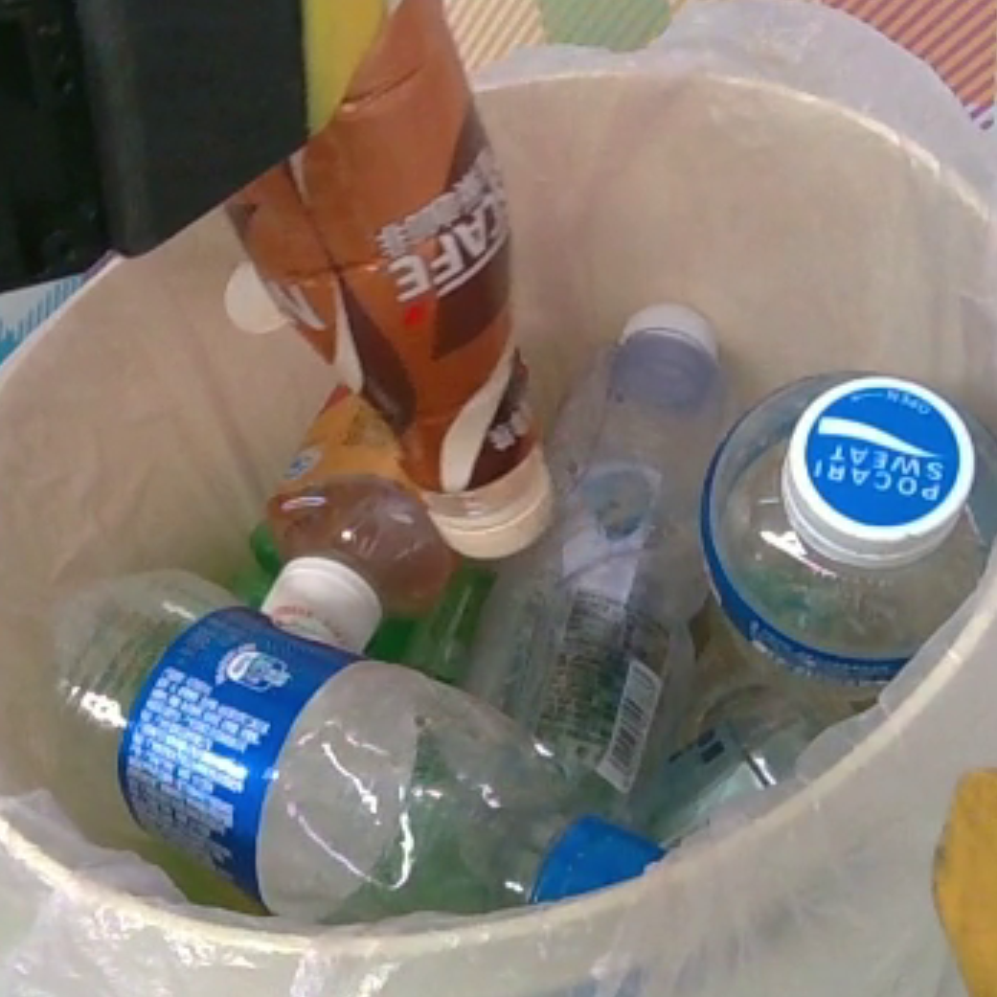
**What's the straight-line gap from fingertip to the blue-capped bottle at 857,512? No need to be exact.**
5 inches

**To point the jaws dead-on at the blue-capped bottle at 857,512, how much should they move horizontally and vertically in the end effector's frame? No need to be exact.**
right: 3 inches / down: 1 inch

